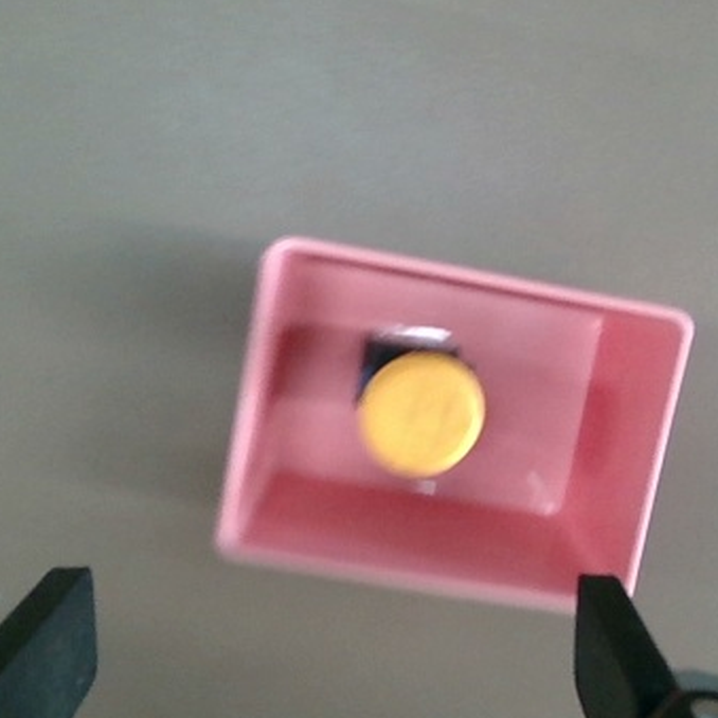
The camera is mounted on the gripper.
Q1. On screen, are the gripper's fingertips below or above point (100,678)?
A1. Above

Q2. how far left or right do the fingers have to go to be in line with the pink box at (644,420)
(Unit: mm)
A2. 101 mm to the right

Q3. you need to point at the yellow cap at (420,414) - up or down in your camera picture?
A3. Up

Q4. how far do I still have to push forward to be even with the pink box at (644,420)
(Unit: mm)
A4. About 129 mm

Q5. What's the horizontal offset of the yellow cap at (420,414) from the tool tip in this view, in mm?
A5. 19 mm to the right

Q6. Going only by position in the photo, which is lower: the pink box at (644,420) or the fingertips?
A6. The fingertips

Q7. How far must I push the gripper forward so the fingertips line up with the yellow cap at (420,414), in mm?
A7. About 97 mm

